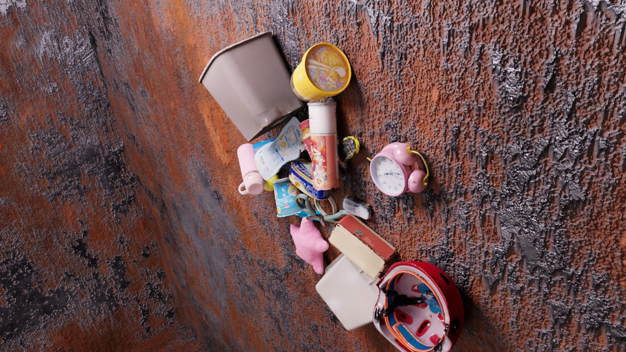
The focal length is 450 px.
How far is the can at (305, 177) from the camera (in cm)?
126.4
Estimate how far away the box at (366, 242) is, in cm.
117.2
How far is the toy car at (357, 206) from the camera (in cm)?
118.3
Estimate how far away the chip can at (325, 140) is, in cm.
111.7
